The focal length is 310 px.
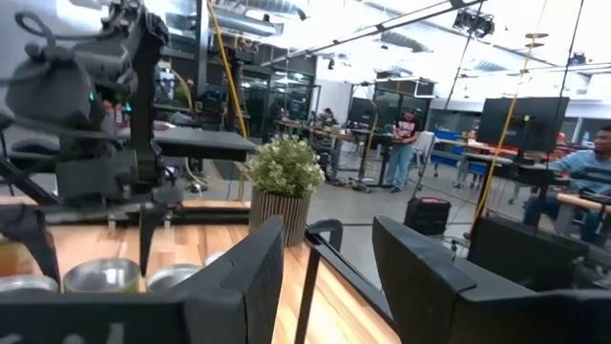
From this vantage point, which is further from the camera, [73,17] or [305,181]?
[73,17]

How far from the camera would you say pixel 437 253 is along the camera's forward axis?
0.07 metres

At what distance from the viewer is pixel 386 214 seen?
408.5cm

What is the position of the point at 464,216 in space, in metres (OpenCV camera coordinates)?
(2.156, 0.564, 4.102)

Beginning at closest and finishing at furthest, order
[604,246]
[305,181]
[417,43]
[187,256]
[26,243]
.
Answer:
[26,243]
[187,256]
[305,181]
[604,246]
[417,43]

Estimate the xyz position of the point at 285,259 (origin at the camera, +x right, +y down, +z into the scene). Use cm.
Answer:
(-3.5, 17.4, 63.1)

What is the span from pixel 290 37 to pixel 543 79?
3911mm

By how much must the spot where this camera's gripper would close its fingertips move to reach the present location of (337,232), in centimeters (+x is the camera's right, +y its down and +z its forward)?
(7.7, 12.9, 67.3)

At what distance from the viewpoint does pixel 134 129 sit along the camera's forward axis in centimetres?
62.0

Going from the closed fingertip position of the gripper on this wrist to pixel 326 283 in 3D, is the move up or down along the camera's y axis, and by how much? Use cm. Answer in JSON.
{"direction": "down", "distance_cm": 18.0}

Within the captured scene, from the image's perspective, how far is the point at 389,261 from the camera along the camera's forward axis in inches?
3.59

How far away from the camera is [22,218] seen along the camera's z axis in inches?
11.97

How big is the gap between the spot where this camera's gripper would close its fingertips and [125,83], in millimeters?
386

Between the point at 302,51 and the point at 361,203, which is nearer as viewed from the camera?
the point at 361,203

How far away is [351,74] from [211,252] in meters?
5.14

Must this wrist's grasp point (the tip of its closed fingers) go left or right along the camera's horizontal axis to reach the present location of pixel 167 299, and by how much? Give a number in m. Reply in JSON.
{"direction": "left", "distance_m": 0.026}

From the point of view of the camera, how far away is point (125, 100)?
384mm

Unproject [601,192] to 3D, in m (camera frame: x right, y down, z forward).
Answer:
(2.122, 0.130, 2.171)

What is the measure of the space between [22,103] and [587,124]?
6.07 metres

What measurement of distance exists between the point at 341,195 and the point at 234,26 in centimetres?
318.2

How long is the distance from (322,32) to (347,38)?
447 mm

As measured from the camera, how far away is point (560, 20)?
13.002ft

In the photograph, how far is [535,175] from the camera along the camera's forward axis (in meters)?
2.42

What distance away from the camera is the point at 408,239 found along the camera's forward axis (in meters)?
0.08

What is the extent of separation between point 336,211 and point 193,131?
2.75 meters

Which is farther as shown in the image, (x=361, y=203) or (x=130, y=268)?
(x=361, y=203)

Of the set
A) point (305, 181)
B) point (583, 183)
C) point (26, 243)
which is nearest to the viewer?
point (26, 243)
